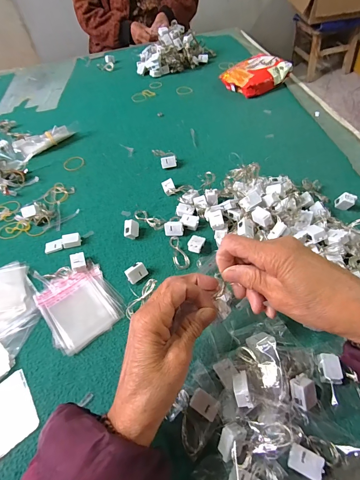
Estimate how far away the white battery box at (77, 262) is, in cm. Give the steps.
Edges: (76, 253), (79, 272)
Physical size ≈ 2.8 cm
Size in pixels = √((79 - 76)² + (272 - 253)²) = 19 px
Focal length ≈ 280 px
Distance from the camera = focal length · physical size / size in pixels = 280 · 2.8 / 19 = 41.3 cm
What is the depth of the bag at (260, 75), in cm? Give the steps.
Edges: (227, 89), (286, 60)
Physical size ≈ 16.1 cm
Size in pixels = √((286 - 227)² + (89 - 60)²) = 66 px
Distance from the camera = focal length · physical size / size in pixels = 280 · 16.1 / 66 = 68.3 cm
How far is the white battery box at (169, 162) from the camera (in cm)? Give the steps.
Edges: (160, 164), (176, 161)
Physical size ≈ 3.1 cm
Size in pixels = √((176 - 160)² + (164 - 161)²) = 16 px
Distance from the camera = focal length · physical size / size in pixels = 280 · 3.1 / 16 = 54.2 cm
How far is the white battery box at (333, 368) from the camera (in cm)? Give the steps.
Edges: (327, 353), (335, 383)
Physical size ≈ 3.2 cm
Size in pixels = √((335 - 327)² + (383 - 353)²) = 31 px
Distance from the camera = focal length · physical size / size in pixels = 280 · 3.2 / 31 = 28.9 cm
